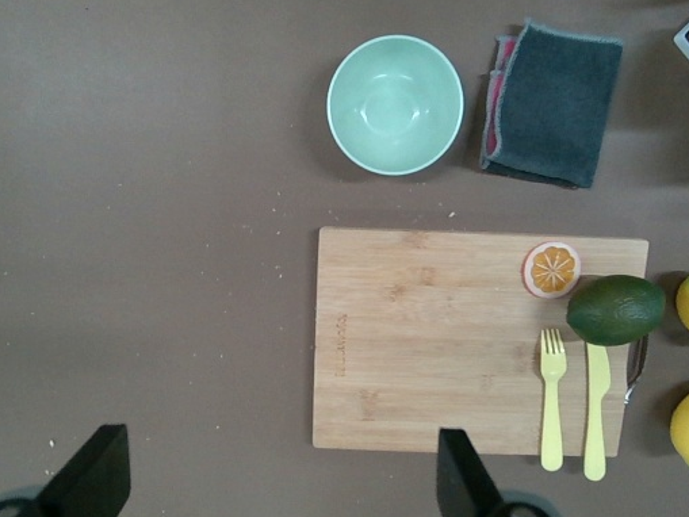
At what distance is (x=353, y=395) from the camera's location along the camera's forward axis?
55.4cm

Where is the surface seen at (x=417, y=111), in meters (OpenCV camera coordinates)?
(0.069, -0.139, 0.496)

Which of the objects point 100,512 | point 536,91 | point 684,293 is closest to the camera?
point 100,512

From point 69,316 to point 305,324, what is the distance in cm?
25.1

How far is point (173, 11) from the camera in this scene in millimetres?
489

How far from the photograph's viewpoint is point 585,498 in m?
0.597

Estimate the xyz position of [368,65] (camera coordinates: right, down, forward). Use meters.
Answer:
(0.022, -0.175, 0.472)

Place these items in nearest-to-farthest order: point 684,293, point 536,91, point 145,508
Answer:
point 536,91, point 684,293, point 145,508

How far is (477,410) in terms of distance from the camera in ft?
1.837

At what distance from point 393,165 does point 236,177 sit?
6.22 inches

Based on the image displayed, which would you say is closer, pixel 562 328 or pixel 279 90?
pixel 279 90

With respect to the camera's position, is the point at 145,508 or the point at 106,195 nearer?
the point at 106,195

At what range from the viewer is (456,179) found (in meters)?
0.526

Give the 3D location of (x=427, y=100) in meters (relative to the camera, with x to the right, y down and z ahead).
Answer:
(0.076, -0.147, 0.487)

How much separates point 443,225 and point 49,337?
17.09 inches

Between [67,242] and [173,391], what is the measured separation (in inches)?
7.64

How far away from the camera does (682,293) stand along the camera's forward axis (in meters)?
0.529

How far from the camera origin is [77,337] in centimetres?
55.0

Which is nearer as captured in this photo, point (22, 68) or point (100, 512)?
point (100, 512)

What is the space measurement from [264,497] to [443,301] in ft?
0.987

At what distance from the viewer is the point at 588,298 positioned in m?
0.492

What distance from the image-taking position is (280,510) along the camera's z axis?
59.4cm

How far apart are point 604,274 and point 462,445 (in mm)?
458
